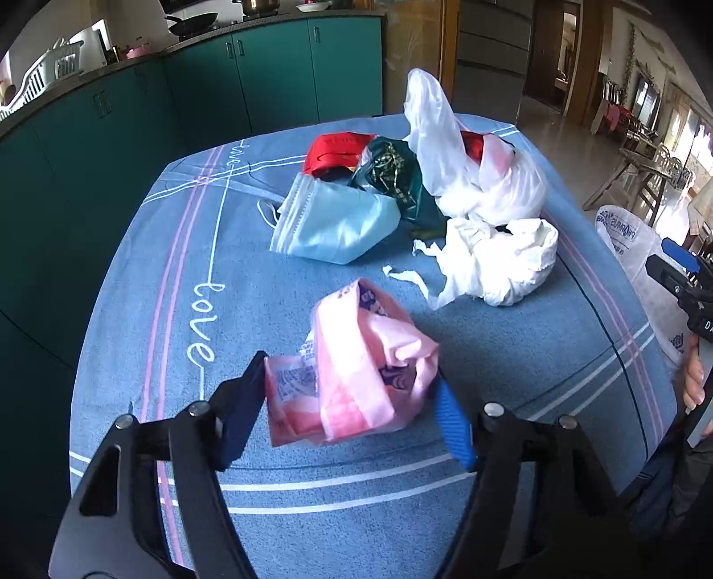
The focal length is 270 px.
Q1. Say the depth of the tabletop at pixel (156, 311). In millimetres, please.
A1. 171 mm

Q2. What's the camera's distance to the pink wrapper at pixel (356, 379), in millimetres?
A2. 88 mm

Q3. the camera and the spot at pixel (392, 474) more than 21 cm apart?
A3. no

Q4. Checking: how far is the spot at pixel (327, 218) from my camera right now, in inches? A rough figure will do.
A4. 6 in

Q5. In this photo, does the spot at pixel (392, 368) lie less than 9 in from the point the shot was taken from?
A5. yes

